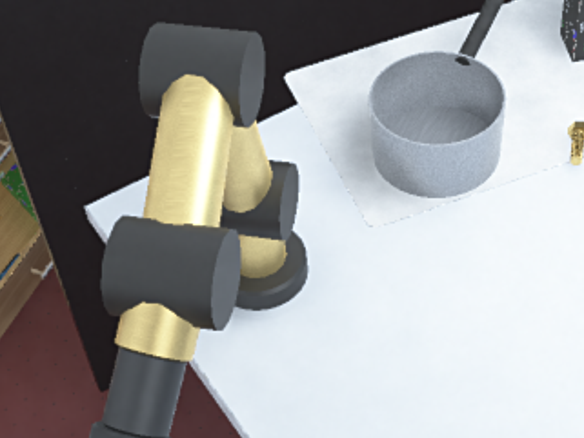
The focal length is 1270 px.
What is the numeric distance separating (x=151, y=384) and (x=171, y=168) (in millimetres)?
192

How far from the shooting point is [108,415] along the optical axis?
1076 millimetres

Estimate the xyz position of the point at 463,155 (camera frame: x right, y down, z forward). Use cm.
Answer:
(20.8, -7.7, 154.6)

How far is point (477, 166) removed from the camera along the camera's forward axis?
1.574 m

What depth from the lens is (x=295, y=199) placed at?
4.782ft

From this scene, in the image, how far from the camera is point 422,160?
1551 mm

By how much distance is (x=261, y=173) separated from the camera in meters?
1.353

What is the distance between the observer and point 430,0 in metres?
2.188

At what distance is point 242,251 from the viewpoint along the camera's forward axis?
1461mm

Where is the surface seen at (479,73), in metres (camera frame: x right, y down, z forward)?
(0.239, -0.185, 1.630)

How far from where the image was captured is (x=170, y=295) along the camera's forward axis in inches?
41.52

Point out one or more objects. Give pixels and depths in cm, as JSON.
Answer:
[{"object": "pot", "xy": [443, 113], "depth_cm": 169.3}]
